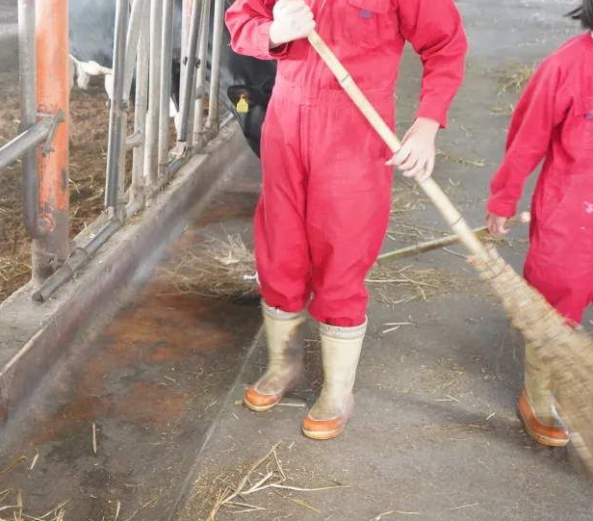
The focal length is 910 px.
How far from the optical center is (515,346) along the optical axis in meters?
3.46

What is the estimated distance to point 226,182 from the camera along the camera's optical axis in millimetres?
5379

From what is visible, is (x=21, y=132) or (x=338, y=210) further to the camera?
(x=21, y=132)

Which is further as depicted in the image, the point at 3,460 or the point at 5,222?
the point at 5,222

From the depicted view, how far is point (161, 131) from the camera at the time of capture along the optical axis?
430 cm

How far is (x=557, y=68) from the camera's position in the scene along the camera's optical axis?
8.52 feet

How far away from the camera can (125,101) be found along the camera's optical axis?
3.67 meters

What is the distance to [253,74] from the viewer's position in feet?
16.2

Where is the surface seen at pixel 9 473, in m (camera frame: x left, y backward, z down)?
(0.88, -2.77, 0.65)

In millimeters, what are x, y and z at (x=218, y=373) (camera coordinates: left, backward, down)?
(294, -3422, 422)

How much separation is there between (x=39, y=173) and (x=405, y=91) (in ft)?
15.3

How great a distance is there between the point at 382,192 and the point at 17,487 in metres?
1.39

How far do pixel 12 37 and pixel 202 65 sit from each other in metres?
3.85

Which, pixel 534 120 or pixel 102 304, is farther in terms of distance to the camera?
pixel 102 304

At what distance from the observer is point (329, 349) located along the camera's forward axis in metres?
2.82

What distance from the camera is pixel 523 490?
264 cm

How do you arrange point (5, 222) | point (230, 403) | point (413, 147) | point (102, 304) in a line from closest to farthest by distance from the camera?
1. point (413, 147)
2. point (230, 403)
3. point (102, 304)
4. point (5, 222)

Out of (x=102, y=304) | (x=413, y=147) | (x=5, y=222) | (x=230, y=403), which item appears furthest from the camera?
(x=5, y=222)

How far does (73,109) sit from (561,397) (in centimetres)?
470

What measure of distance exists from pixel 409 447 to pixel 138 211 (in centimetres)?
194

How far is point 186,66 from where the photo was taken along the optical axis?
4621mm

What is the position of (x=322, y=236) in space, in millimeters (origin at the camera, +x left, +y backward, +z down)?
(-77, -2671, -71)

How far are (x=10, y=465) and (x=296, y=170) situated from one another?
49.8 inches
